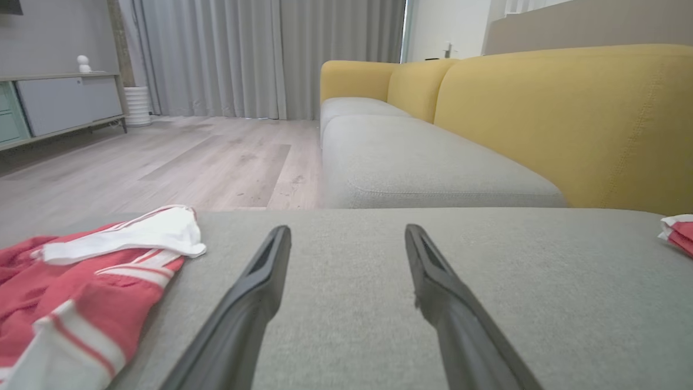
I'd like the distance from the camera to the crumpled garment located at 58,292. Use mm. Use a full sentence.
The crumpled garment located at 58,292 lies at roughly 192 mm from the camera.
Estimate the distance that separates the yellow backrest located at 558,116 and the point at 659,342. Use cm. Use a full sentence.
The yellow backrest located at 558,116 and the point at 659,342 sit about 73 cm from each other.
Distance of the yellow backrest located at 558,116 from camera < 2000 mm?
Yes
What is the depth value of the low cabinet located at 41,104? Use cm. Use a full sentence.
Looking through the camera, the low cabinet located at 41,104 is about 165 cm away.
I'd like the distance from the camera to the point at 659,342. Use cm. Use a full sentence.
Seen from the camera, the point at 659,342 lies at a depth of 21 cm.
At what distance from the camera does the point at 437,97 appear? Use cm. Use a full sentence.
The camera is separated from the point at 437,97 by 165 cm.
